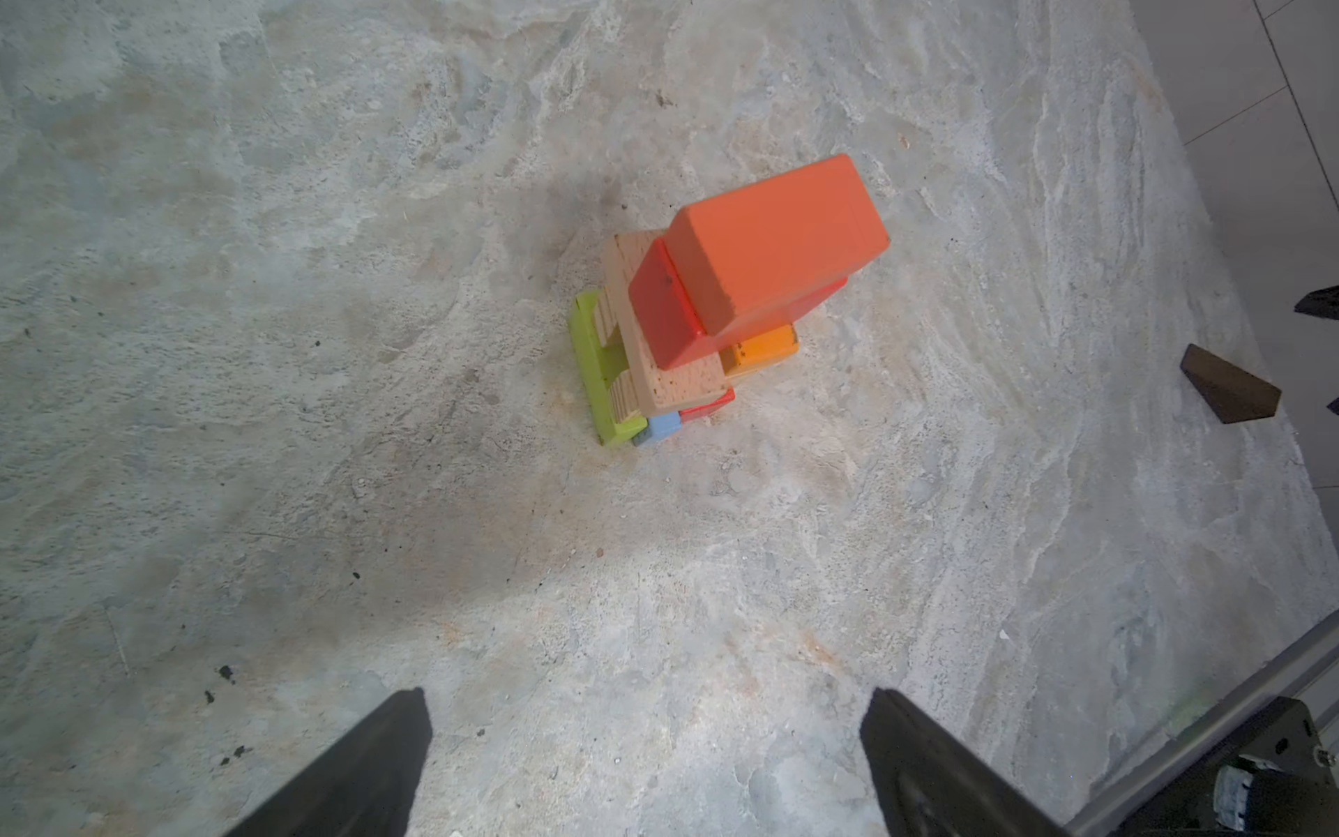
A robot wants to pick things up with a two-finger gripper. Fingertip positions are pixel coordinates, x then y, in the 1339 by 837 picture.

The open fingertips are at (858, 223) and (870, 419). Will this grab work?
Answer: No

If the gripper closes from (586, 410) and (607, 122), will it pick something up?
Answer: No

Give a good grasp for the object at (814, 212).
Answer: [[670, 216], [800, 360]]

